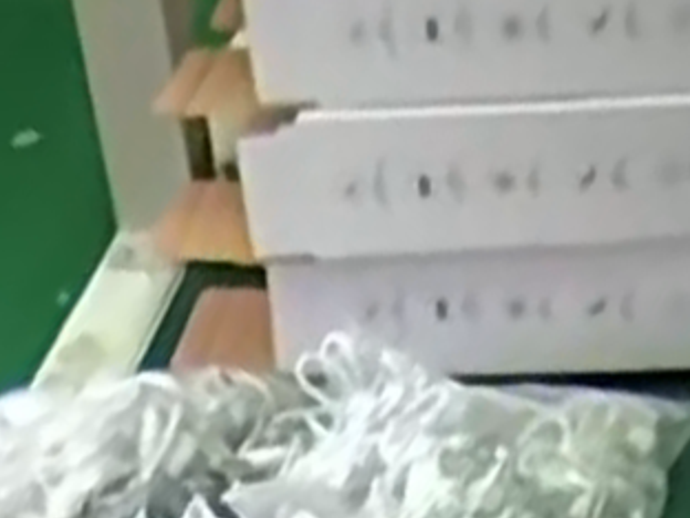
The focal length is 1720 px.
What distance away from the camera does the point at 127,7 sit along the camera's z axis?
2.622ft

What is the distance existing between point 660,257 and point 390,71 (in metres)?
0.130

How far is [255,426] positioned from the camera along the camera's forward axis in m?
0.662

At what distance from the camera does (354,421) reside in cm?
63.4

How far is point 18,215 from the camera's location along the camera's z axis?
3.852 ft

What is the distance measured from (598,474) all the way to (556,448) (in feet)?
0.064

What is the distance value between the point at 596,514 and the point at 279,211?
7.92 inches

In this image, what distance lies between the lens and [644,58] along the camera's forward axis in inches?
25.74

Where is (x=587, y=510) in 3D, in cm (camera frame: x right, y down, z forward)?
(8.0, 8.4, 56.8)

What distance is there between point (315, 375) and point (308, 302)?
0.065 m

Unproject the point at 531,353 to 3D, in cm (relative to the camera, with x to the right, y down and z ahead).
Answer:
(7.8, 3.9, 72.2)

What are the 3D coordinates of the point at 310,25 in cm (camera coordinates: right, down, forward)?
(-1.3, -9.1, 68.5)

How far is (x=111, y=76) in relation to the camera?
821 mm

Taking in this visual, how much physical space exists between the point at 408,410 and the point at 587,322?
0.138 meters

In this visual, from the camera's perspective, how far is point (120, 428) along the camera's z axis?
64.3 centimetres

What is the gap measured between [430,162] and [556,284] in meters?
0.074

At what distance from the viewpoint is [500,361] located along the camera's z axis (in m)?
0.726

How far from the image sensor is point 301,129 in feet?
2.242
